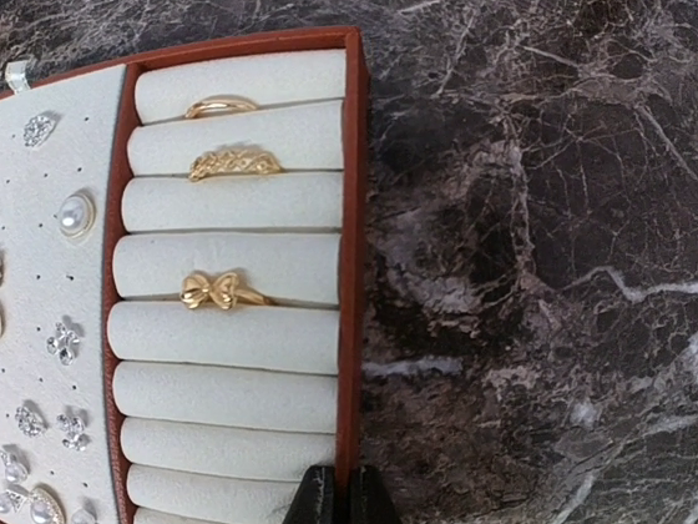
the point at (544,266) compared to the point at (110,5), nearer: the point at (544,266)
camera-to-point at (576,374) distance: 0.102 m
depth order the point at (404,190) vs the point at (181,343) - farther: the point at (404,190)
